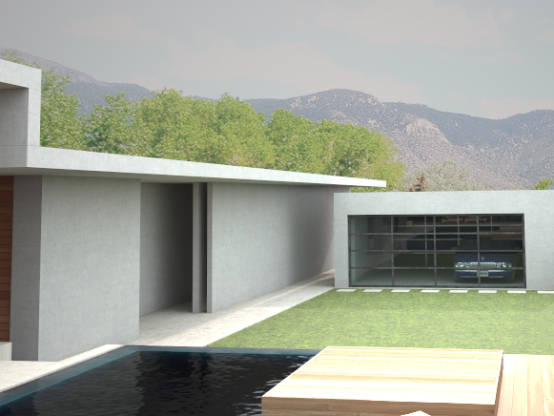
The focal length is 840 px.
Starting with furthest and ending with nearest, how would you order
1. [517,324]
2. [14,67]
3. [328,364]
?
1. [517,324]
2. [14,67]
3. [328,364]

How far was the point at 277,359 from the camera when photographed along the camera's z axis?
10640 millimetres

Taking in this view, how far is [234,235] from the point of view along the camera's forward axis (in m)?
21.2

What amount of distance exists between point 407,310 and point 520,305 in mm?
2802

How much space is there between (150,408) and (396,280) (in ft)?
56.0

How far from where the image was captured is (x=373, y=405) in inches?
288

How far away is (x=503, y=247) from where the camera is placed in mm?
23844

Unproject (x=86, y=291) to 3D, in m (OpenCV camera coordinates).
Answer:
(-3.10, 1.34, 14.41)

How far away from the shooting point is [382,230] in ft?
81.5

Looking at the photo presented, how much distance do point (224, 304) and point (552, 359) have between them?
11.5 metres

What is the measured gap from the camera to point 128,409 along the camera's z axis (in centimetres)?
835

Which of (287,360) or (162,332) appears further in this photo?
(162,332)

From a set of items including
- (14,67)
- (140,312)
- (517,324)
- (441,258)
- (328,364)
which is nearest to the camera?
(328,364)

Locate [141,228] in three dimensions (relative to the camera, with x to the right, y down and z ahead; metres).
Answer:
(-3.05, 0.44, 19.70)

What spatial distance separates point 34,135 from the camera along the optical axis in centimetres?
1016

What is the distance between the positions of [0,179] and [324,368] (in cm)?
712

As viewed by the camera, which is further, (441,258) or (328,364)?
(441,258)

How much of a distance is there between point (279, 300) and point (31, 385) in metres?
12.9

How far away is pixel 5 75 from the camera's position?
9.58m

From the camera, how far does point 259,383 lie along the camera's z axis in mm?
9308

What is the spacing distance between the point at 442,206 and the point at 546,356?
46.4 feet

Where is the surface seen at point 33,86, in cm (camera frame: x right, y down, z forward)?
(-285, -144, 1011)

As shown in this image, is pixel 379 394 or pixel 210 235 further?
pixel 210 235
